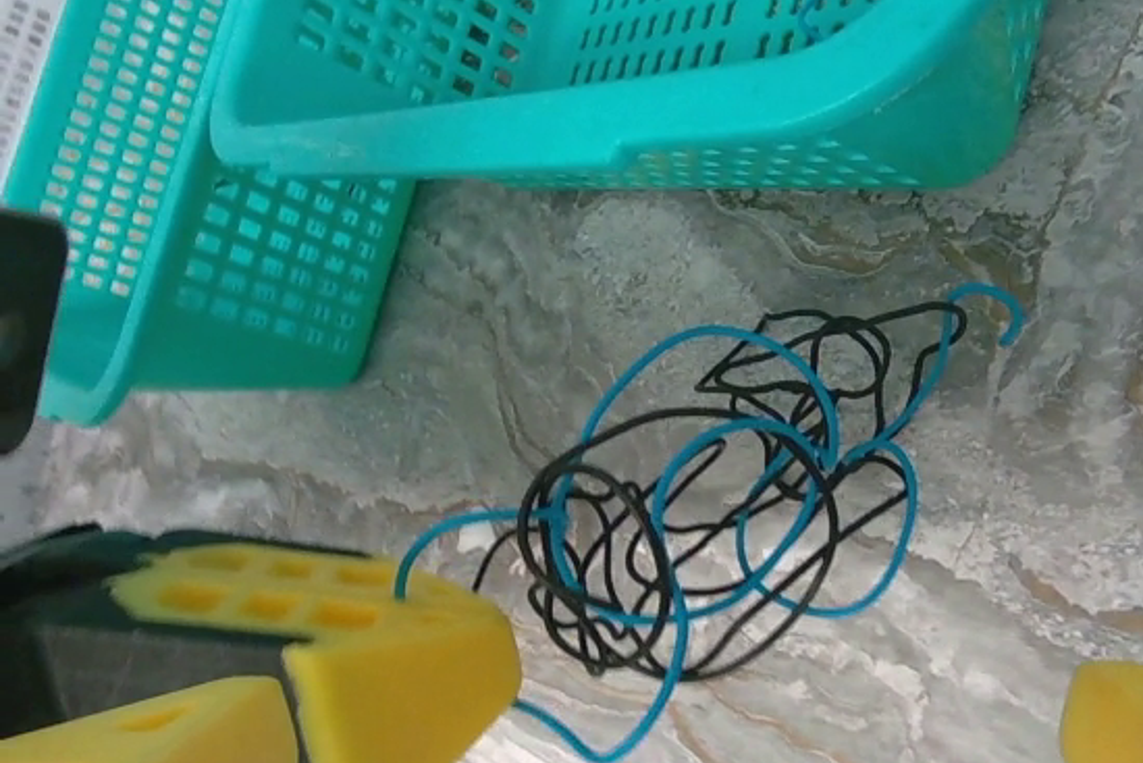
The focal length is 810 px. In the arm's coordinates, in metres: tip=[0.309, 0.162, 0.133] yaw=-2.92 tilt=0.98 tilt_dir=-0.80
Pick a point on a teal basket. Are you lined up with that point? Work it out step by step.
Teal basket: pixel (620, 44)
Going straight down, the gripper lands at: (997, 694)
Offset right in the picture ≈ -0.100 m
Offset up in the picture ≈ 0.232 m
Picture right, in the arm's axes = (cos(yaw), sin(yaw)) = (cos(-2.92), sin(-2.92)) = (-0.976, -0.220)
Picture up, in the arm's axes = (-sin(yaw), cos(yaw)) = (0.220, -0.976)
Move = offset right · picture right + offset up · picture up = -0.100 · (-0.976, -0.220) + 0.232 · (0.220, -0.976) = (0.149, -0.204) m
Goal = tip + move = (0.309, 0.162) + (0.149, -0.204) = (0.458, -0.042) m
Length of the move = √(0.149² + (-0.204)²) = 0.253 m
Lined up (within 0.02 m)? 0.253 ≥ 0.02, so no
